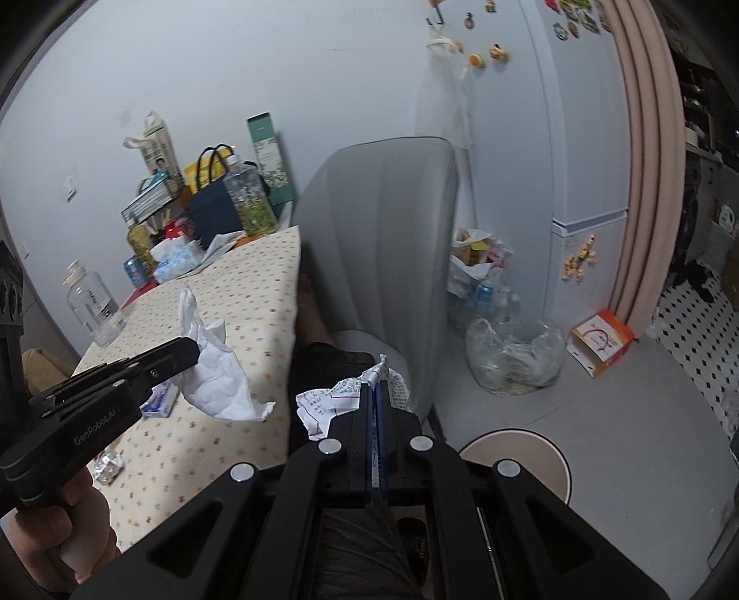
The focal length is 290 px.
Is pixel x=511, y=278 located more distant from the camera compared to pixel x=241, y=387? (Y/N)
Y

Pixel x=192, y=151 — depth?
802mm

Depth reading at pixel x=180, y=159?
804mm

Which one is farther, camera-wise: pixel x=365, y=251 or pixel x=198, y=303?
Pixel x=365, y=251

